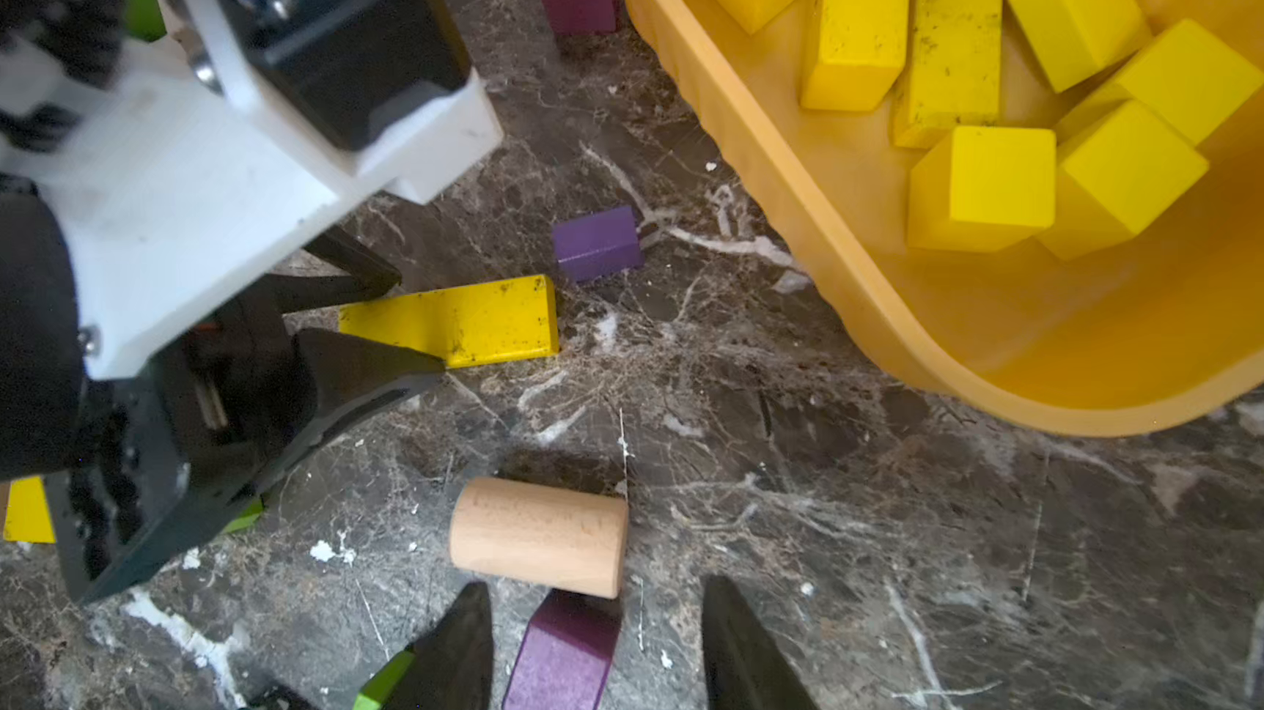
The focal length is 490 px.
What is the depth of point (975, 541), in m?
0.172
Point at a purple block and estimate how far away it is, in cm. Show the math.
Pixel: (571, 634)
Opposite edges: (518, 655), (604, 682)
Size in the image = √((604 - 518)² + (682 - 655)²) = 90 px
True size ≈ 2.9 cm
Depth = focal length × true size / size in the image = 490 × 2.9 / 90 = 15.8 cm
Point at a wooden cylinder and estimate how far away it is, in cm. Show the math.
Pixel: (537, 534)
Opposite edges: (451, 521), (624, 550)
Size in the image = √((624 - 451)² + (550 - 521)²) = 175 px
True size ≈ 6.0 cm
Depth = focal length × true size / size in the image = 490 × 6.0 / 175 = 16.8 cm
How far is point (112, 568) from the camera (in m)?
0.109
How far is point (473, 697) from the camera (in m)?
0.085
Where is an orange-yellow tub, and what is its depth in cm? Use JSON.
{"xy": [1119, 341], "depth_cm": 15.1}
